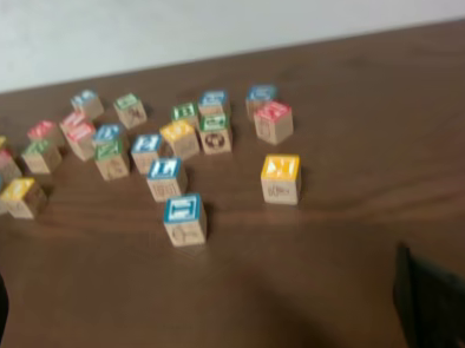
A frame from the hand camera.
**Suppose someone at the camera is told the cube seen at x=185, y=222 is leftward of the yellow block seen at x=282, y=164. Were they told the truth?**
yes

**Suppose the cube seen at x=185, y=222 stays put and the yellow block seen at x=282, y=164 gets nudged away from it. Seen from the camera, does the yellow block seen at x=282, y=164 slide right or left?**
right

